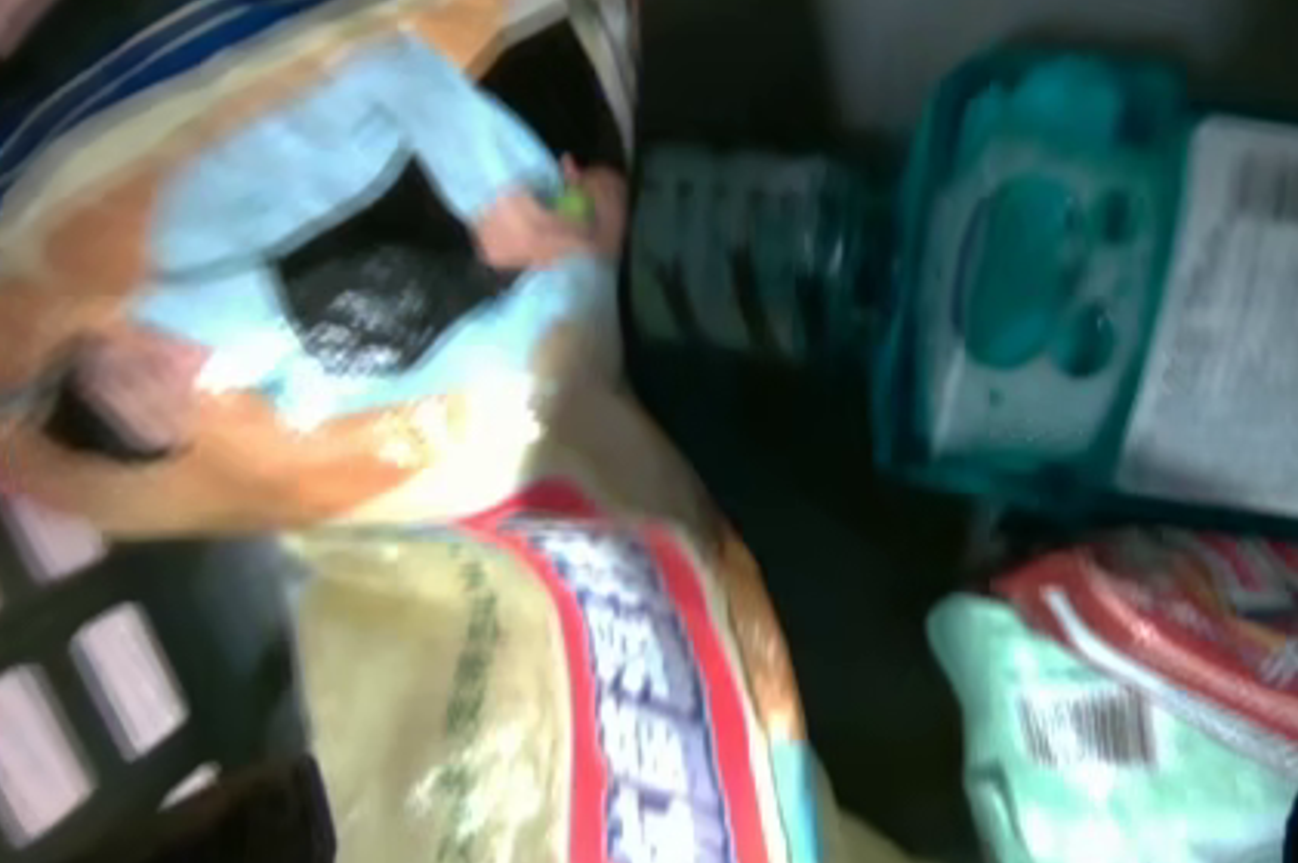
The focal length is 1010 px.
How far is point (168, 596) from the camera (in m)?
0.193
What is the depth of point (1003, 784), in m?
0.189
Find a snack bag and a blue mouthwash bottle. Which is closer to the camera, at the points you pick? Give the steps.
Snack bag: pixel (214, 174), depth ≈ 11.3 cm
Blue mouthwash bottle: pixel (1194, 315), depth ≈ 14.9 cm
Comparison: 11.3 < 14.9
Answer: snack bag
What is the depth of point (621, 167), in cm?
12.3
